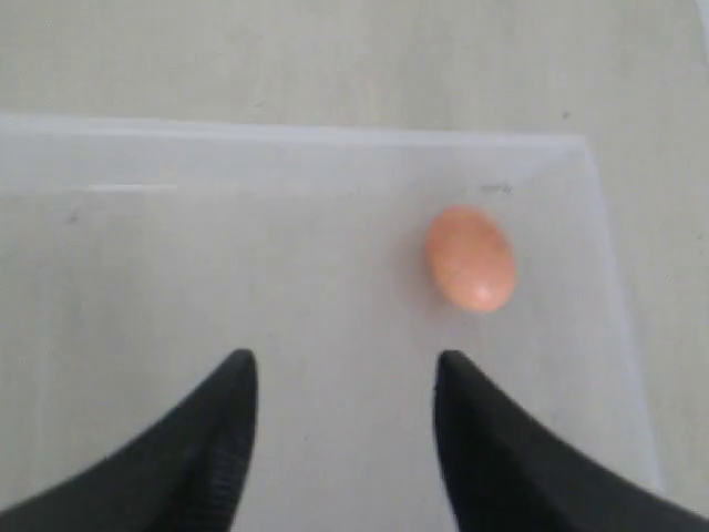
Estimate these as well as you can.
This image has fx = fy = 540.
Question: In the approach direction, what's the distance between the fingertips and the brown egg at x=471, y=261? [mm] No need to be exact. Digits only.
Answer: 153

Question: Is the gripper to the left of the brown egg at x=471, y=261 in the image?
Answer: Yes

